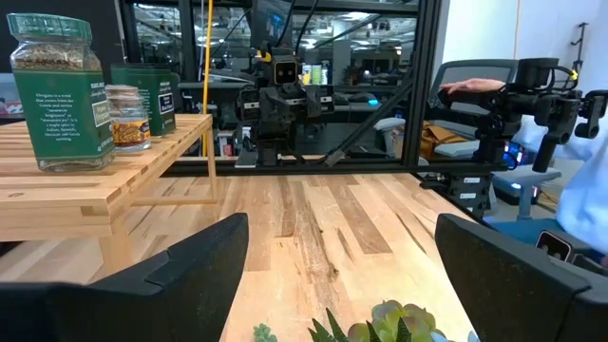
<question>Estimate the camera's range to the spot at pixel [268, 179].
1. 33 centimetres
2. 49 centimetres
3. 74 centimetres</question>
<answer>3</answer>
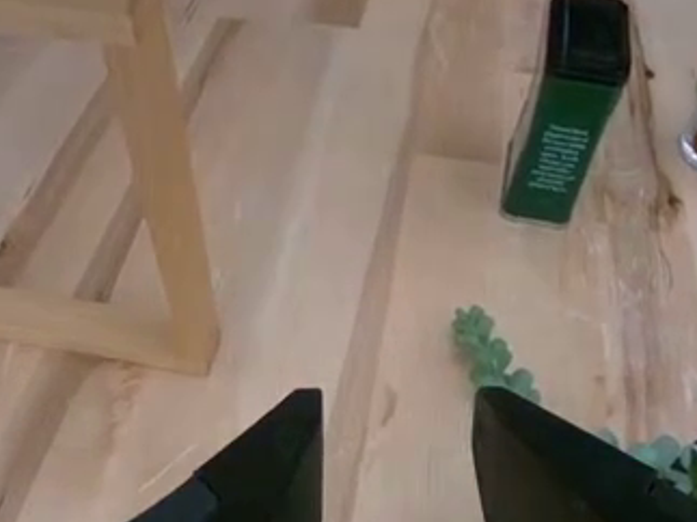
<question>Estimate the camera's range to the spot at pixel [219, 46].
1. 98 centimetres
2. 64 centimetres
3. 28 centimetres
4. 42 centimetres</question>
<answer>4</answer>
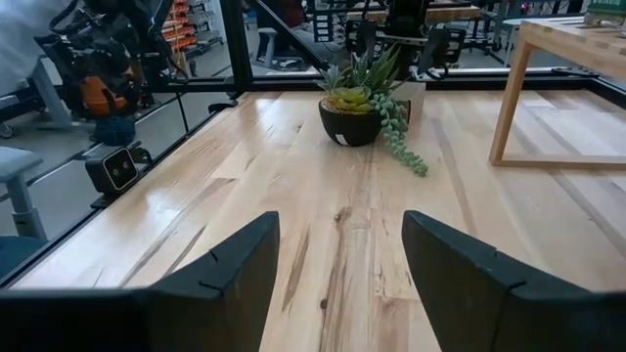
<question>Estimate the camera's range to the spot at pixel [179, 243].
1. 31 centimetres
2. 48 centimetres
3. 20 centimetres</question>
<answer>1</answer>
